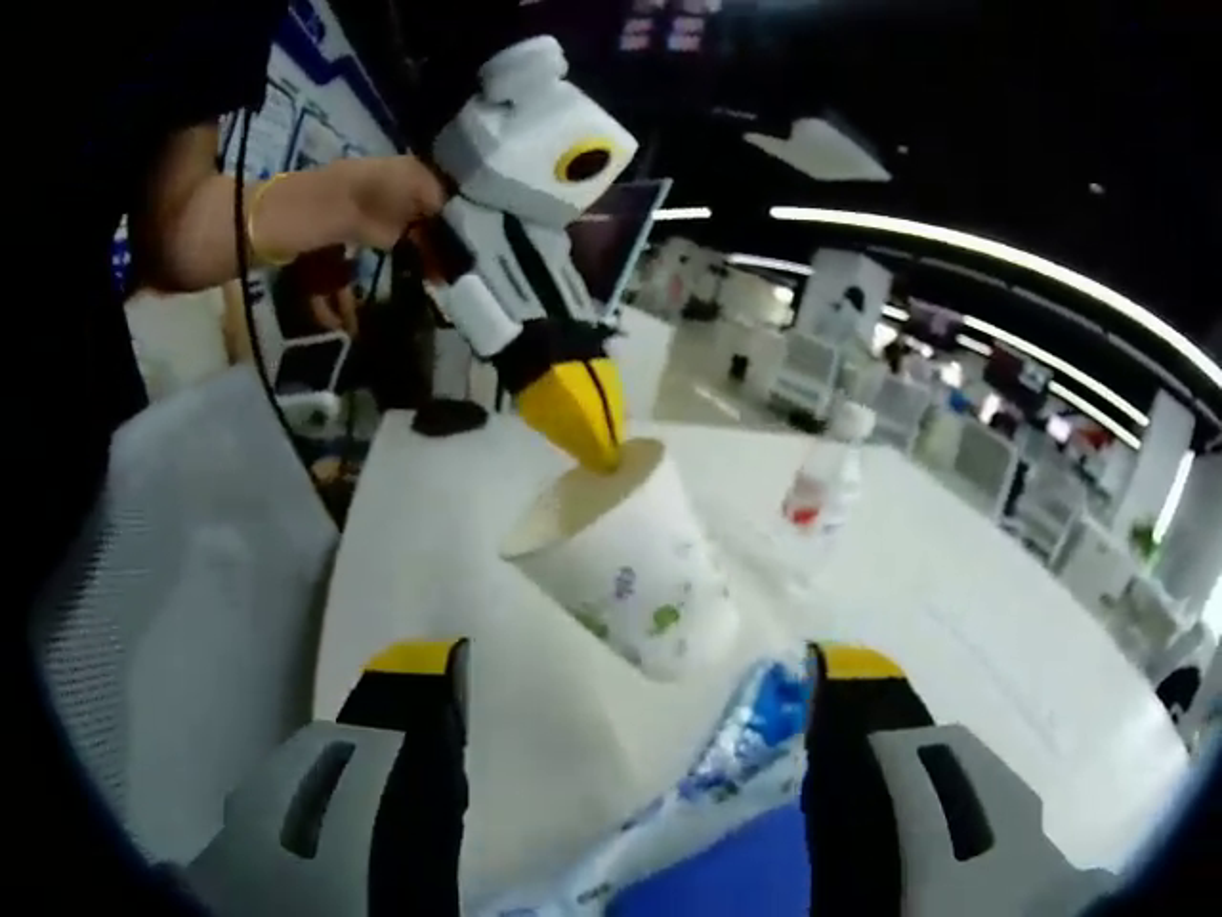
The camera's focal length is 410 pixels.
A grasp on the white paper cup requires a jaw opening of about 5.6 centimeters.
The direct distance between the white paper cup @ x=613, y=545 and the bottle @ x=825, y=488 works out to 24.9 centimeters.
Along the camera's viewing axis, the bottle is 30.7 centimeters out.
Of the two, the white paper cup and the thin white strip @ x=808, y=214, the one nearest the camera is the white paper cup.
